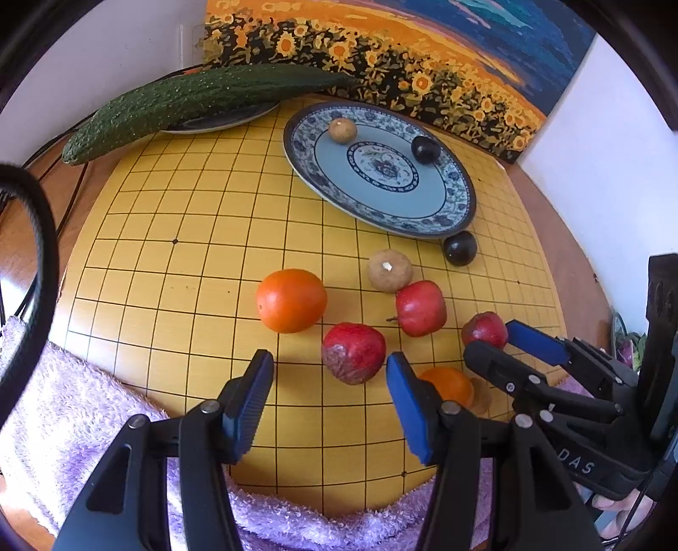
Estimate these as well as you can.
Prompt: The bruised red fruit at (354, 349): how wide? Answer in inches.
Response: Close to 1.2 inches.

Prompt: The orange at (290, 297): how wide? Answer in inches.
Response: Close to 1.3 inches.

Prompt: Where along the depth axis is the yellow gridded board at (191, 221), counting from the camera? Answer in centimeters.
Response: About 14.8 centimeters from the camera.

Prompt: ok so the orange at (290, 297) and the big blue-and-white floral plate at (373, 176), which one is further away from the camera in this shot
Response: The big blue-and-white floral plate is farther.

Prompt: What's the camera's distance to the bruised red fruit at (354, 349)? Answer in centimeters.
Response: About 11.3 centimeters from the camera.

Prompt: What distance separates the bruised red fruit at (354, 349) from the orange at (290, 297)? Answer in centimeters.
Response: It's about 3.6 centimeters.

